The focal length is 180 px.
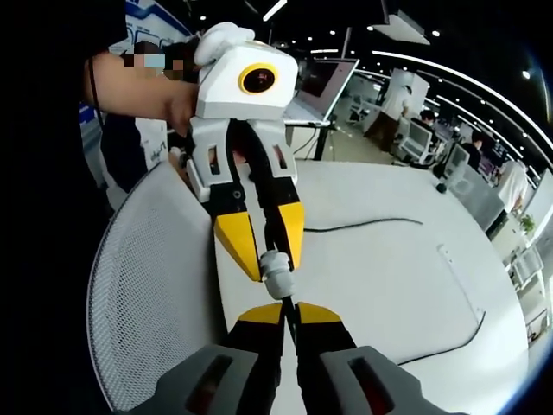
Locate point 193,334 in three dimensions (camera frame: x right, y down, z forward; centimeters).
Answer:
(-12.9, 17.1, 19.8)

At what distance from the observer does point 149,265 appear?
0.625 ft

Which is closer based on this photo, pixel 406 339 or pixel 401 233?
pixel 406 339

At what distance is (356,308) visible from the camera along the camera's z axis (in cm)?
26.7

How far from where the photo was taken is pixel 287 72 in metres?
0.11

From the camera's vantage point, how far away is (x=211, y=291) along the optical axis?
279 mm

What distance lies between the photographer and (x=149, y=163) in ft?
1.80

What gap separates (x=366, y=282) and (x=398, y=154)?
3331mm

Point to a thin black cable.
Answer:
(291, 305)

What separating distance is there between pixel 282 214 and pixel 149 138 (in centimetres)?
68.4

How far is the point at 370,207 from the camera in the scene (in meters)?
0.47

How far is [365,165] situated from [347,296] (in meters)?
0.56

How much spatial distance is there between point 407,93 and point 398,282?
3.63 metres

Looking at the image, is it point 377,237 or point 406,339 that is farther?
point 377,237

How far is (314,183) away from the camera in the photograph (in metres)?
0.51

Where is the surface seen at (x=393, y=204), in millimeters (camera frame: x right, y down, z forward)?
(347, -32, 505)

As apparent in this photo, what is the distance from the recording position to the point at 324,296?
0.28 metres

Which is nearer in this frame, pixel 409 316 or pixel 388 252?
pixel 409 316
